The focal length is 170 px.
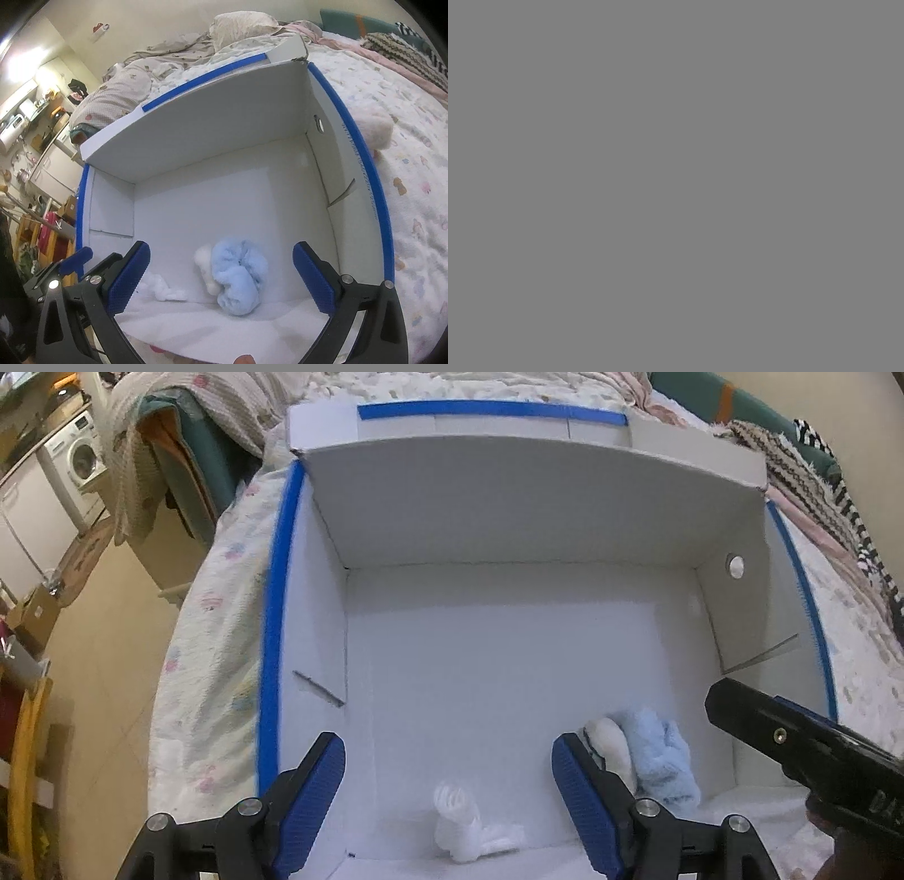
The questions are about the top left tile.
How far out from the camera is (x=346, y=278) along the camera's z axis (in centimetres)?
6.0

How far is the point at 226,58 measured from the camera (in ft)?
2.110

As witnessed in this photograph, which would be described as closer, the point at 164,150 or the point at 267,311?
the point at 267,311

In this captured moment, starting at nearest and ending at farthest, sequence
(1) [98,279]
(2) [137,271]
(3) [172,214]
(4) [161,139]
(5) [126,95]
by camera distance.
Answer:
(1) [98,279]
(2) [137,271]
(4) [161,139]
(3) [172,214]
(5) [126,95]

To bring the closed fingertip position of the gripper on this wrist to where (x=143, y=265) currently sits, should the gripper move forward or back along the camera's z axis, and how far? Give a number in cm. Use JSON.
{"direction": "back", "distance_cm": 3.4}

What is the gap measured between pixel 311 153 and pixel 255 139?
0.081 m

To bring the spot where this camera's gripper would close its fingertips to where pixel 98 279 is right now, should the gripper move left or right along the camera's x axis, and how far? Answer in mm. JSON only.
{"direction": "left", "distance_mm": 61}

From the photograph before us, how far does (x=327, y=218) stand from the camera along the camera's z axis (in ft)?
0.590

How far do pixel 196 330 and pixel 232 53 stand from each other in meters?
0.959

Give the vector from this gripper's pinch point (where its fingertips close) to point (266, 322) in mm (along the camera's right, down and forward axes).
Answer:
(41, 89, 1)

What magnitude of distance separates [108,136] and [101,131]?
0.78 inches

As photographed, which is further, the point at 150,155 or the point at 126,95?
the point at 126,95

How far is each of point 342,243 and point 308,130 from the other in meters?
0.150

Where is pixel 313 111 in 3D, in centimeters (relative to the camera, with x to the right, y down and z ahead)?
(10.2, -9.4, 16.0)

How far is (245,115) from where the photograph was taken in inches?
7.24

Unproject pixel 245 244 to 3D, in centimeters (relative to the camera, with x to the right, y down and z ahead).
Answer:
(2.5, 5.6, 18.5)

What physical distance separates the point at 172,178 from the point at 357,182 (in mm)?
262

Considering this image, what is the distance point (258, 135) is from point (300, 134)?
62 mm

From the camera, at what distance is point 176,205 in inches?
10.48

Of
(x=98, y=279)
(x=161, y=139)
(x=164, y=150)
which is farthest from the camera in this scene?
(x=164, y=150)

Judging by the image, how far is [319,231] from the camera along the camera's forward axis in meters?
0.181

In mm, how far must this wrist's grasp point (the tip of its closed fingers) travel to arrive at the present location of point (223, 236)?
97

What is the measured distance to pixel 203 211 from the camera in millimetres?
245

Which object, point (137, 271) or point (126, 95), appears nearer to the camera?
point (137, 271)

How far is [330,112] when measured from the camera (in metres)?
0.107

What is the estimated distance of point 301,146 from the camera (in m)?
0.214

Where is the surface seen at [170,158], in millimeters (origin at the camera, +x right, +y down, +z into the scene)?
(-80, -55, 256)
